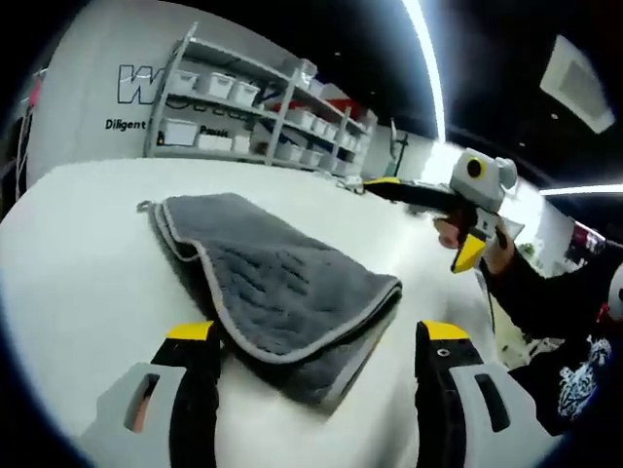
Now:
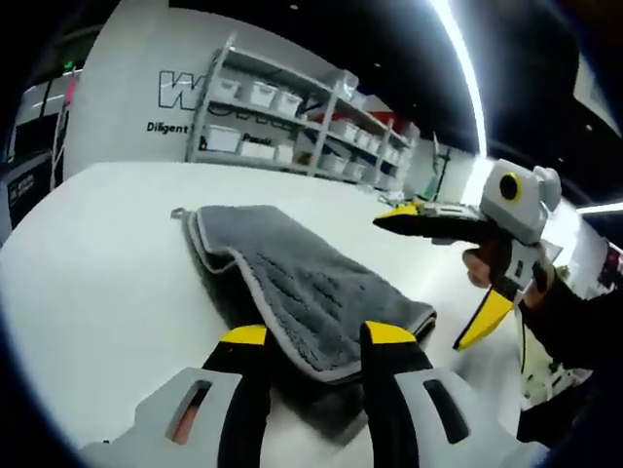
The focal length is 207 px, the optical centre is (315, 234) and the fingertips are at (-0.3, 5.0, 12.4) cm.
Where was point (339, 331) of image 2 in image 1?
[303, 307]
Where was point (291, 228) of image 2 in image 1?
[256, 214]
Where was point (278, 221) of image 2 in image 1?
[243, 208]
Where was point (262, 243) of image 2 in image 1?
[229, 229]
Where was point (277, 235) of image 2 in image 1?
[243, 221]
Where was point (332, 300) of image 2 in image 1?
[299, 278]
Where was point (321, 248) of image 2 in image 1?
[285, 230]
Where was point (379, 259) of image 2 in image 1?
[341, 237]
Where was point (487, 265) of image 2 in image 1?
[456, 228]
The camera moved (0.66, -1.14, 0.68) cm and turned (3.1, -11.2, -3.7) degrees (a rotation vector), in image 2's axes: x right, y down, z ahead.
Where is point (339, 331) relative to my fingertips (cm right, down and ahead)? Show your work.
Match in image 1: (303, 307)
Lens distortion: too large to triangulate
Depth ≈ 14.8 cm
Right of the camera ≈ 1.9 cm
Down from the camera ≈ 7.5 cm
Offset = (right, down, depth) − fingertips = (1.9, 7.5, 14.8) − (-0.3, 5.0, 12.4) = (2.2, 2.5, 2.4) cm
Between the fingers? no
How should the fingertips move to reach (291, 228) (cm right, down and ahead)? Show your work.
Match in image 1: (256, 214)
Lens distortion: small
Corrected for the turn = (256, 214) rotated by (-3.1, 11.2, 3.7) degrees = (299, 223)
Shift in x = 299 − 291 = 8 px, too small to triangulate
Depth ≈ 31.3 cm
Right of the camera = (x − centre x) × depth ÷ focal length = (291 − 315) × 31.3 ÷ 207 = -3.6 cm
Down from the camera = (y − centre y) × depth ÷ focal length = (228 − 234) × 31.3 ÷ 207 = -0.9 cm
Offset = (right, down, depth) − fingertips = (-3.6, -0.9, 31.3) − (-0.3, 5.0, 12.4) = (-3.3, -5.9, 18.9) cm
Between the fingers? no
